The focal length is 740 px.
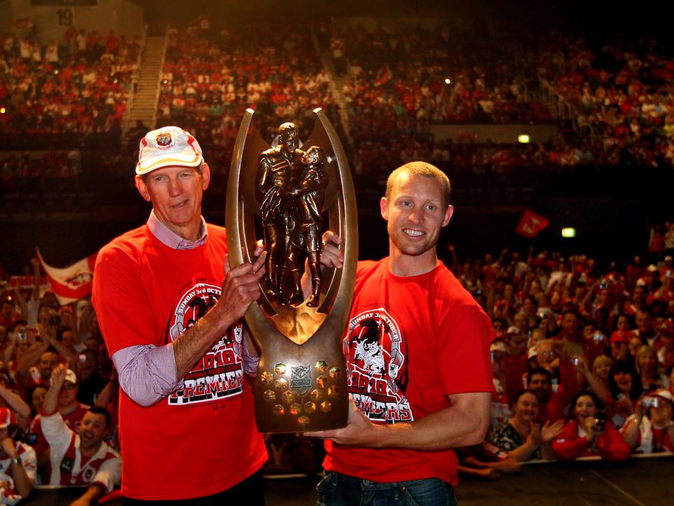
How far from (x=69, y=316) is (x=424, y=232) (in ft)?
19.8

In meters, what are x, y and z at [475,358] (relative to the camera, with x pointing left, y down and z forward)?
(-0.41, 0.31, 2.21)

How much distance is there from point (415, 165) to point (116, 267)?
100cm

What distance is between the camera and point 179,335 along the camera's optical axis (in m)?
2.33

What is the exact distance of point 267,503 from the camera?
14.5 feet

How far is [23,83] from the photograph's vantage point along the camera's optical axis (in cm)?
1812

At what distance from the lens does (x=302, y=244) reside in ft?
7.50

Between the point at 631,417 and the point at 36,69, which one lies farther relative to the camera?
the point at 36,69

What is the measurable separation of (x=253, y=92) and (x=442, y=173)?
16.7 m

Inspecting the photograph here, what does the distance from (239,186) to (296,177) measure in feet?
0.60

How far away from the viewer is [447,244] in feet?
43.0

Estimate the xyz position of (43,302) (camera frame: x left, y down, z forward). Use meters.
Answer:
(3.44, 0.58, 8.50)

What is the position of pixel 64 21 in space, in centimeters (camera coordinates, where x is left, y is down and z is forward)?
(796, -677, 2128)

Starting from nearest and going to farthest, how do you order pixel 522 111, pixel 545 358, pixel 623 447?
pixel 623 447
pixel 545 358
pixel 522 111

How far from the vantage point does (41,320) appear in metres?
7.86

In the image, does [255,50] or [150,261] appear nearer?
[150,261]

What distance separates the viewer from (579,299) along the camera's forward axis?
978 cm

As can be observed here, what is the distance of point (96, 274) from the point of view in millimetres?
2245

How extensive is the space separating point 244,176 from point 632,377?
15.6ft

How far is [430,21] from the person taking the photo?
22.8 meters

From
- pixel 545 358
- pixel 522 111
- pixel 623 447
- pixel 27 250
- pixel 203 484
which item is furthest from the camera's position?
pixel 522 111

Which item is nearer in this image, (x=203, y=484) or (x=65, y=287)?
(x=203, y=484)

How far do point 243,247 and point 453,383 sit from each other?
2.47ft
